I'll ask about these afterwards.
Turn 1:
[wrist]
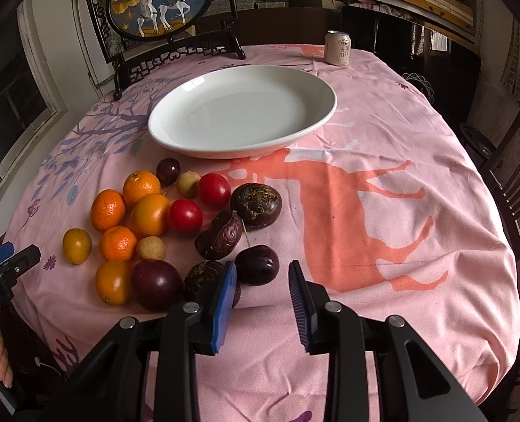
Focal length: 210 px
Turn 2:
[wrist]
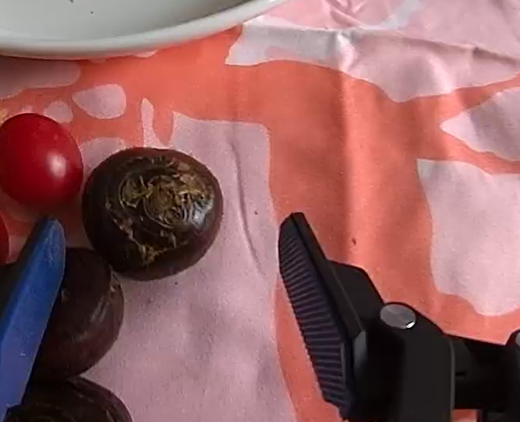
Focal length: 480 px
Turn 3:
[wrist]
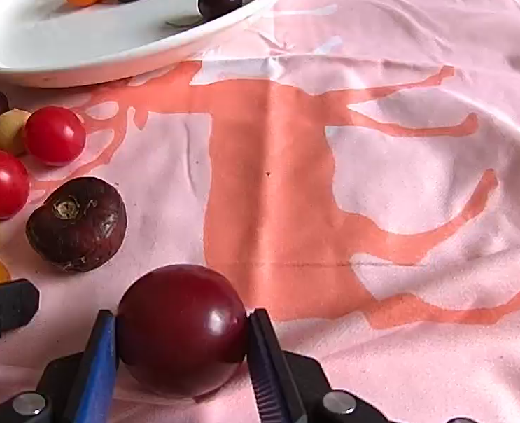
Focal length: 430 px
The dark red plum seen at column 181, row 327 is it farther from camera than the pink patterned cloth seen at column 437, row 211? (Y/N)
N
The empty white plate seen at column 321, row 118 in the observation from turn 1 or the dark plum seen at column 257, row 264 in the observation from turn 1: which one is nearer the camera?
The dark plum
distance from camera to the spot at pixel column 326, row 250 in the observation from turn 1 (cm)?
Approximately 15.7 cm
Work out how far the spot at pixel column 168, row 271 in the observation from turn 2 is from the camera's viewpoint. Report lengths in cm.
Approximately 13.7 cm
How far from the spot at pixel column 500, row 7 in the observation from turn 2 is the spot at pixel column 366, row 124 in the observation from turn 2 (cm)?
Approximately 10.6 cm
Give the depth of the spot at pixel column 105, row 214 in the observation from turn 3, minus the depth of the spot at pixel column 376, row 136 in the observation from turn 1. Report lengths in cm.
-7.4 cm
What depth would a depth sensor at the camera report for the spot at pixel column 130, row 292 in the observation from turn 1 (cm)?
Approximately 13.0 cm
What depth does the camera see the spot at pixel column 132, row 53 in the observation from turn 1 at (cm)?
Approximately 98.3 cm
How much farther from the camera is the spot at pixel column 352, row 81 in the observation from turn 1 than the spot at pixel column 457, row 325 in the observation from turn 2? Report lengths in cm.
17.9 cm
